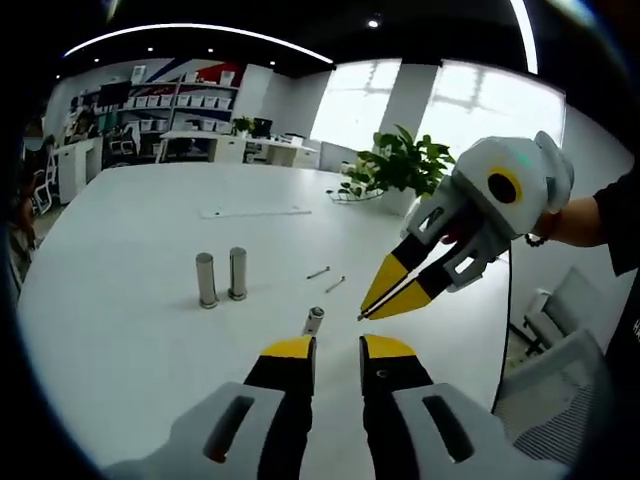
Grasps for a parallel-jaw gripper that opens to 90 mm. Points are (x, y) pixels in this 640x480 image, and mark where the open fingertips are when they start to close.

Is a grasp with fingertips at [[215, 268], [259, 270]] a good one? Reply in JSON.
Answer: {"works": true}

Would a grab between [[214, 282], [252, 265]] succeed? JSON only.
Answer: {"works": false, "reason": "blocked"}

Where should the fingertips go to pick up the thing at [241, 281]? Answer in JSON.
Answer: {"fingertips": [[221, 267], [254, 278]]}

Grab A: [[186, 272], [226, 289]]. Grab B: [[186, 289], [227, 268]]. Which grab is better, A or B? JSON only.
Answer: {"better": "A", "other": "blocked"}

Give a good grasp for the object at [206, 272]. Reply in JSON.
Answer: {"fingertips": [[188, 281], [223, 279]]}

